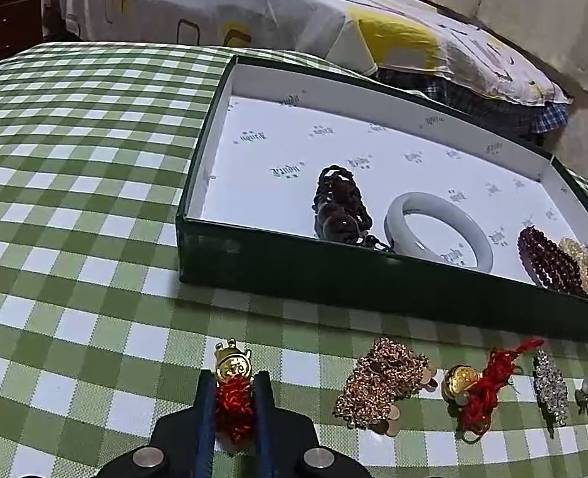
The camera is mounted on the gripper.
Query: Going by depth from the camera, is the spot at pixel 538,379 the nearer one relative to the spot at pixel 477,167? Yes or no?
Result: Yes
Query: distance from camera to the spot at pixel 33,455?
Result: 88 mm
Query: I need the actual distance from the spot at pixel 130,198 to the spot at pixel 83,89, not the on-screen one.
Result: 171 mm
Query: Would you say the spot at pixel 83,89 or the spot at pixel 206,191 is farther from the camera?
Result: The spot at pixel 83,89
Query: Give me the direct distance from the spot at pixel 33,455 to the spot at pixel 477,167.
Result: 371 mm
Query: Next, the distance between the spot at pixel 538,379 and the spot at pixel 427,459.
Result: 86 mm
